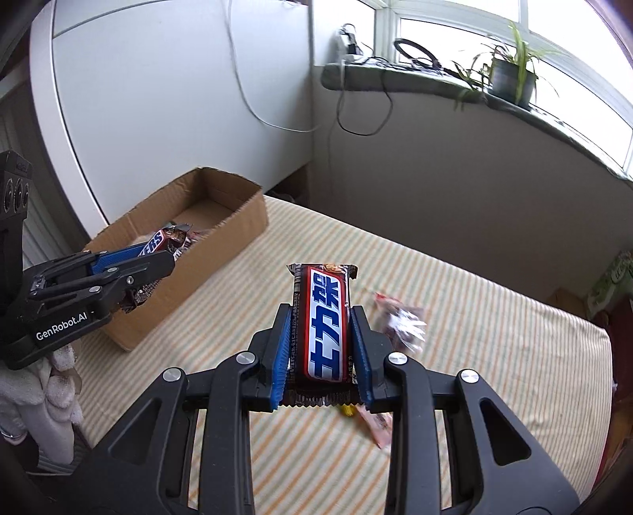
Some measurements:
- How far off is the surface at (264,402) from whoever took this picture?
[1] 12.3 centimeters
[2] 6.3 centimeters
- [2] 6.3 centimeters
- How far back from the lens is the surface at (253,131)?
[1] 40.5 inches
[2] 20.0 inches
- [2] 20.0 inches
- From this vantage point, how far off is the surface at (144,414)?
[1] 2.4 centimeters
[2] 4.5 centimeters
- [2] 4.5 centimeters
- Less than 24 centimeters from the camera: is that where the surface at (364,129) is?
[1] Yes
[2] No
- [2] No
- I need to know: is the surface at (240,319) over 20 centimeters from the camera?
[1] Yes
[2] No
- [1] Yes
